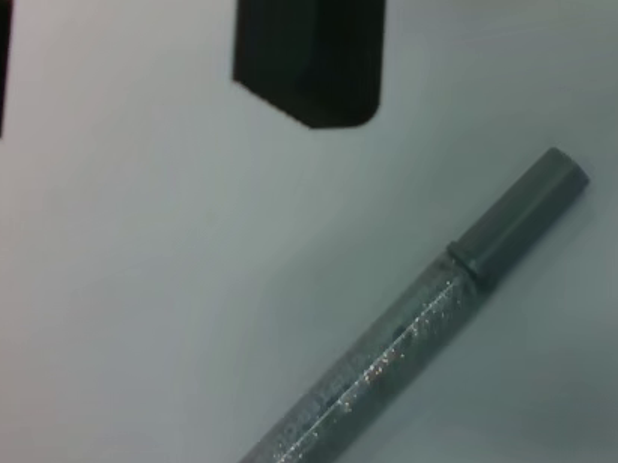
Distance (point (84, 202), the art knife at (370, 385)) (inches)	3.5
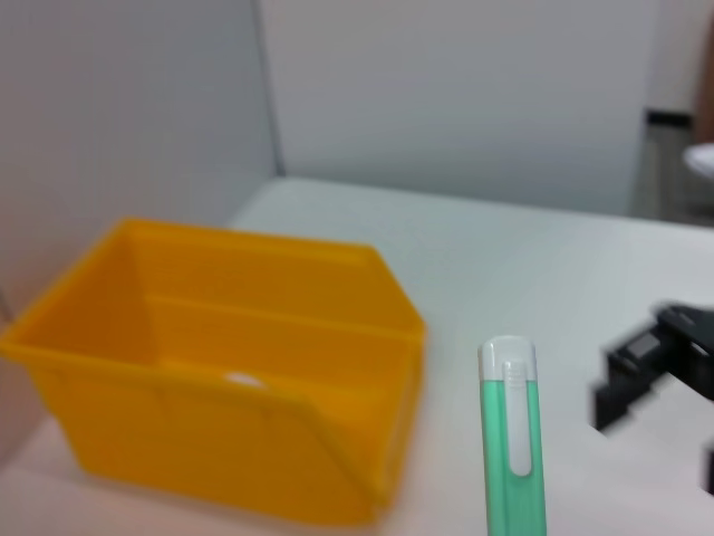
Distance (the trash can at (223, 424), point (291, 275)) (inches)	5.1
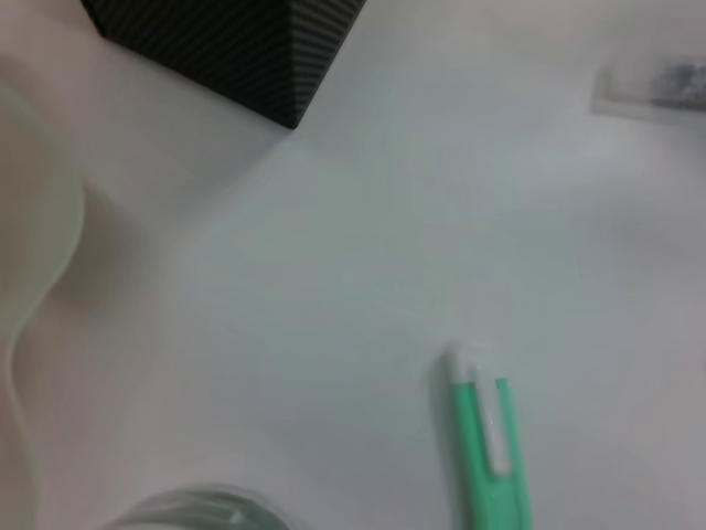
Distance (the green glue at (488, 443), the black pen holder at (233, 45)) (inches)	5.0
